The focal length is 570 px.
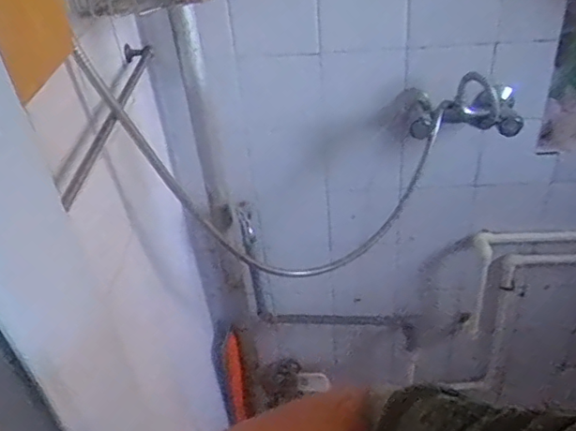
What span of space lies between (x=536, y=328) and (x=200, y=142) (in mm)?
927

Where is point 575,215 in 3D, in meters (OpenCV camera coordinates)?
(0.608, -0.001, 1.202)

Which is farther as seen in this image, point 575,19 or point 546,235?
point 546,235

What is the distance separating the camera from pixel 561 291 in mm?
1303

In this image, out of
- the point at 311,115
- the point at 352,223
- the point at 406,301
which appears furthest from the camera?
the point at 406,301

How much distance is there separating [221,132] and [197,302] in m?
0.391

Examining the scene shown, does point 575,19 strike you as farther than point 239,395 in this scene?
No

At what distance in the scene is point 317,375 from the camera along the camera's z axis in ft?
4.794

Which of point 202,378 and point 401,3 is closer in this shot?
point 401,3

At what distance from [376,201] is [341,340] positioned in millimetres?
411

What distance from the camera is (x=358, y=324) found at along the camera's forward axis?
4.511 ft

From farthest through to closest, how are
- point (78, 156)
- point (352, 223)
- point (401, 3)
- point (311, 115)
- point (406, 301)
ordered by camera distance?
point (406, 301)
point (352, 223)
point (311, 115)
point (401, 3)
point (78, 156)

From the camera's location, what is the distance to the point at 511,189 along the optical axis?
115.7 centimetres

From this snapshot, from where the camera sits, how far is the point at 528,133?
3.529ft

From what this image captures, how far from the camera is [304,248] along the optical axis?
48.44 inches

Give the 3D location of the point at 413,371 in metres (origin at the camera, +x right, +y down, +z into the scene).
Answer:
(0.320, 0.398, 1.451)

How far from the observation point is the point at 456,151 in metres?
1.077

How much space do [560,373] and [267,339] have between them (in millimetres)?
752

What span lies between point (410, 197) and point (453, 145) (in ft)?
0.478

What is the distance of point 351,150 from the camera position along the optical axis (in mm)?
1117

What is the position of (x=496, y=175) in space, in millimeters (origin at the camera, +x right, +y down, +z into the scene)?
(415, -79, 1132)

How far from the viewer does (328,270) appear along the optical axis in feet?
4.108

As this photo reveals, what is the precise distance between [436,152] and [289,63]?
32.6 centimetres
